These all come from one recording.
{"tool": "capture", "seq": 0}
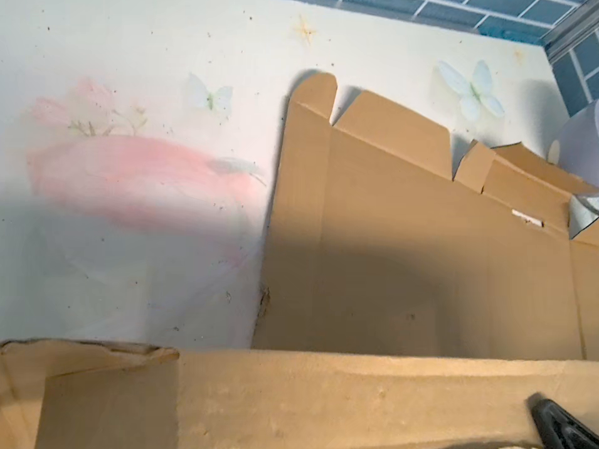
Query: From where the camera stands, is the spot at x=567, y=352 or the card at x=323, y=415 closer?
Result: the card at x=323, y=415
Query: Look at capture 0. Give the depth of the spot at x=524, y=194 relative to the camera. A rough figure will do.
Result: 54 cm
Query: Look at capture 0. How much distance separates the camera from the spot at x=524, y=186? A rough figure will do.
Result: 54 cm
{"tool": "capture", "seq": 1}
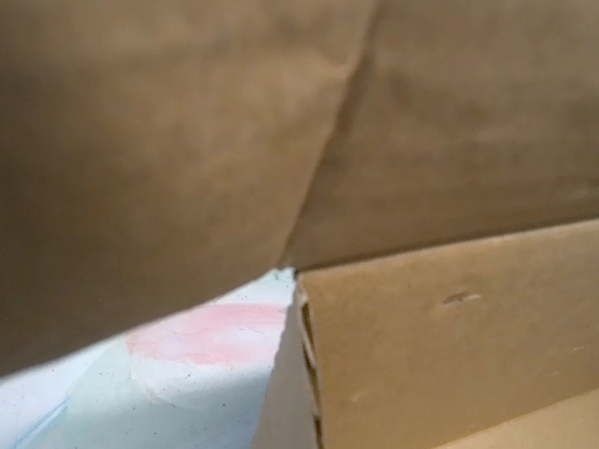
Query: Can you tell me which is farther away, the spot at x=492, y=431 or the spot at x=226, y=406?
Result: the spot at x=226, y=406
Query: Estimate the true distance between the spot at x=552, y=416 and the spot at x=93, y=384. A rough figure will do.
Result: 30 cm
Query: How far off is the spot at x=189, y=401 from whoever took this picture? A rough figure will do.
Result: 27 cm
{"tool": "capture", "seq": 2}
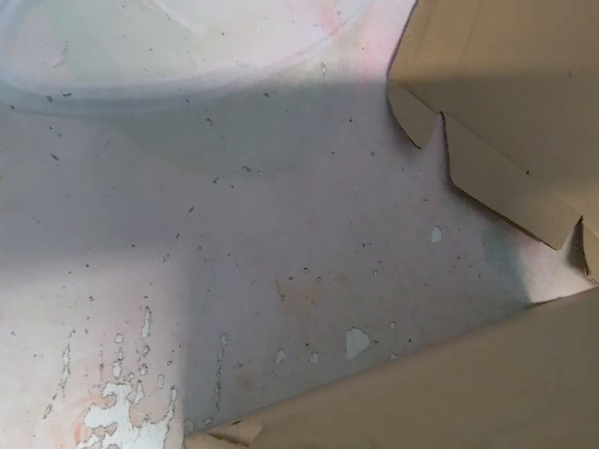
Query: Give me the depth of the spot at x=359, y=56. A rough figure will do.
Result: 32 cm
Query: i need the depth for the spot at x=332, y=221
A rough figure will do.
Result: 29 cm
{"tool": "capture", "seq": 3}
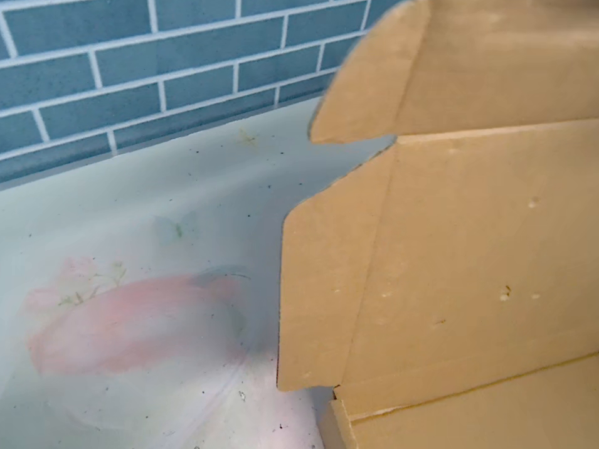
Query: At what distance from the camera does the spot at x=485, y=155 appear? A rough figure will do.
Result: 18 cm
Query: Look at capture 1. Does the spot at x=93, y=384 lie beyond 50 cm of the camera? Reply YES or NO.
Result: NO
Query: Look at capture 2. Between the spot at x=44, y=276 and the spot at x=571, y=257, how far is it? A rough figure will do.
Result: 40 cm
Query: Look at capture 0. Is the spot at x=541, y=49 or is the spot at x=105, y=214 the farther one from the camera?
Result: the spot at x=541, y=49
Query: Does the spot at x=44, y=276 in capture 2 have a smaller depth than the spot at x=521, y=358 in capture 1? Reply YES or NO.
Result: NO
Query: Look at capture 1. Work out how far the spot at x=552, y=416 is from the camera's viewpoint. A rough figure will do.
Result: 25 cm
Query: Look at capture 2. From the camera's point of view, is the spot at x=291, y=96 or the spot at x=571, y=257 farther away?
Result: the spot at x=571, y=257
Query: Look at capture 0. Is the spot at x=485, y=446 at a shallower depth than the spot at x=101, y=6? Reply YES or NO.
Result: YES
